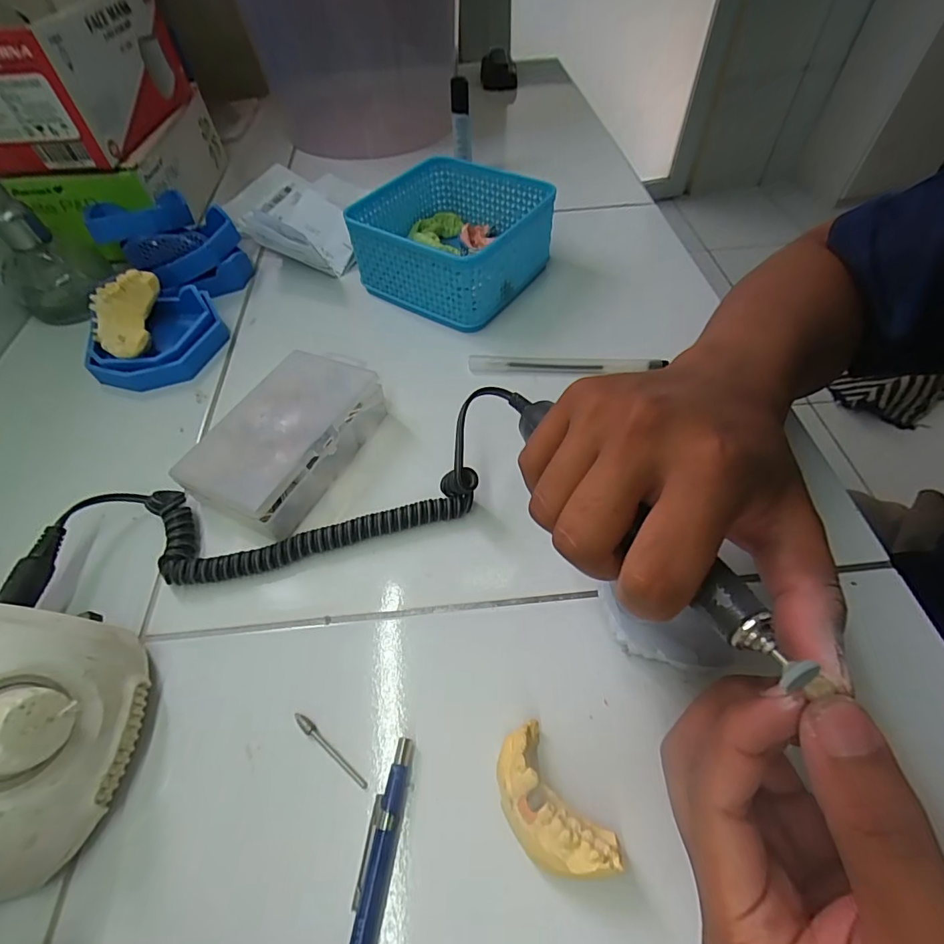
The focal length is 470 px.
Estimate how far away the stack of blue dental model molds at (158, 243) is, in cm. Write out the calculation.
Endpoints: (84, 211), (252, 269)
True span ≈ 15.5 cm
Span in pixels = √((252 − 84)² + (269 − 211)²) = 178 px
Distance from the camera = focal length × true span ÷ span in pixels = 470 × 15.5 ÷ 178 = 40.9 cm
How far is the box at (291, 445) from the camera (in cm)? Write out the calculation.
Endpoints: (348, 362), (224, 514)
True span ≈ 12.4 cm
Span in pixels = √((348 − 224)² + (514 − 362)²) = 196 px
Distance from the camera = focal length × true span ÷ span in pixels = 470 × 12.4 ÷ 196 = 29.7 cm
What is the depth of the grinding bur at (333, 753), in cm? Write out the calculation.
Endpoints: (294, 713), (367, 787)
True span ≈ 4.7 cm
Span in pixels = √((367 − 294)² + (787 − 713)²) = 104 px
Distance from the camera = focal length × true span ÷ span in pixels = 470 × 4.7 ÷ 104 = 21.2 cm
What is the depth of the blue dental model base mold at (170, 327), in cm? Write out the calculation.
Endpoints: (91, 374), (221, 318)
True span ≈ 10.8 cm
Span in pixels = √((221 − 91)² + (374 − 318)²) = 142 px
Distance from the camera = focal length × true span ÷ span in pixels = 470 × 10.8 ÷ 142 = 35.7 cm
